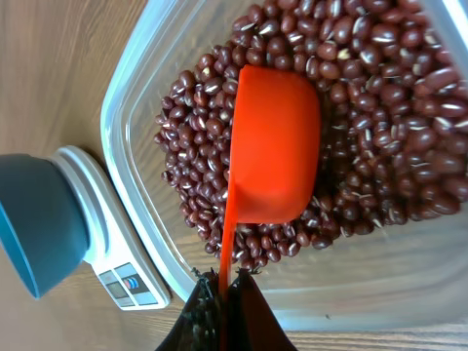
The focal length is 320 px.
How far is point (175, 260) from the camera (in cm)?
31.2
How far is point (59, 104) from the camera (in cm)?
38.9
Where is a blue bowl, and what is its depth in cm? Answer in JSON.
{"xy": [30, 206], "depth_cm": 29.2}
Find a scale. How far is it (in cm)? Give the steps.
Position in the image: (117, 257)
Opposite edges: (58, 149), (144, 309)
Size in the image = sqrt((144 - 58)^2 + (309 - 149)^2) = 182 px
Actual size: about 21.2 cm
Distance = focal length * actual size / size in the image = 320 * 21.2 / 182 = 37.3 cm
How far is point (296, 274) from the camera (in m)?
0.202
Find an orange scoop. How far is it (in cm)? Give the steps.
Position in the image: (275, 130)
Opposite edges: (229, 181), (312, 188)
Size in the image = sqrt((312 - 229)^2 + (188 - 181)^2) = 83 px
Actual size: about 2.9 cm
Distance = focal length * actual size / size in the image = 320 * 2.9 / 83 = 11.2 cm
